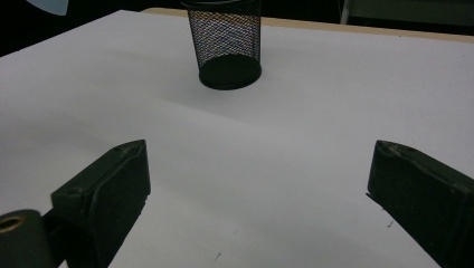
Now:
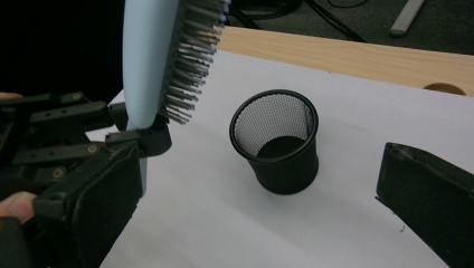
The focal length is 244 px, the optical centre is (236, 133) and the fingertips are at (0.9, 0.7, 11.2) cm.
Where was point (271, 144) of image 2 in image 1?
[220, 60]
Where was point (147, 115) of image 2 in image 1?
out of view
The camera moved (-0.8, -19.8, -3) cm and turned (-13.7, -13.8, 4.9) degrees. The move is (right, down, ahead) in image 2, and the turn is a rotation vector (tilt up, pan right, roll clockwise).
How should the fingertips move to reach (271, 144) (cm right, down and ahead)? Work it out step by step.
In image 1: (220, 60)
Lens distortion: small
Without the rotation = (220, 60) rotated by (13.7, 13.8, -4.9) degrees = (271, -12)
Parallax in y = -12 - 144 = -156 px
Pixels from centre = -12 - 133 = -145 px
Depth = (focal length · move down - pixels from centre · move ahead) / parallax = (244 · (-19.8) - (-145) · (-3)) / (-156) = (-4831.2 - 435) / (-156) = -5266.2 / (-156) = 33.8 cm
Right of the camera = (x - centre x) · depth / focal length = (271 - 236) · 33.8 / 244 = 4.8 cm
Down from the camera = (y - centre y) · depth / focal length = (144 - 133) · 33.8 / 244 = 1.5 cm
Offset = (right, down, depth) - fingertips = (4.8, 1.5, 33.8) - (0.9, 0.7, 11.2) = (3.9, 0.8, 22.6) cm
Between the fingers? no
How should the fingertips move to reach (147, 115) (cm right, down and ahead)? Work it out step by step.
In image 1: out of view, so can't triangulate
Depth by eye ≈ 13.0 cm
Right of the camera = (x - centre x) · depth / focal length = (147 - 236) · 13.0 / 244 = -4.7 cm
Down from the camera = (y - centre y) · depth / focal length = (115 - 133) · 13.0 / 244 = -1.0 cm
Offset = (right, down, depth) - fingertips = (-4.7, -1.0, 13.0) - (0.9, 0.7, 11.2) = (-5.6, -1.7, 1.8) cm
Between the fingers? no
